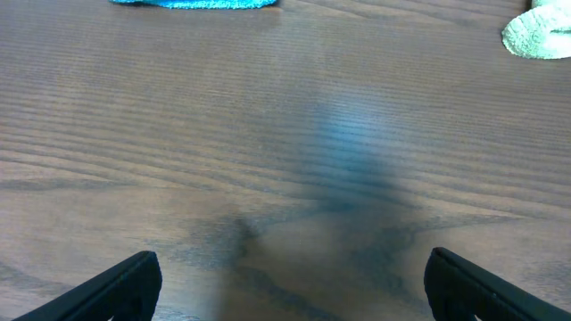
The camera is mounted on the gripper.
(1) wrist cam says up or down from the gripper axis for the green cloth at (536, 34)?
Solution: up
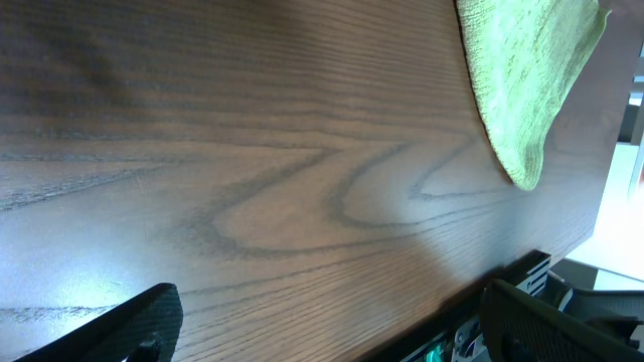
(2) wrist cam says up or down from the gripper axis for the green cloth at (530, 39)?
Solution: up
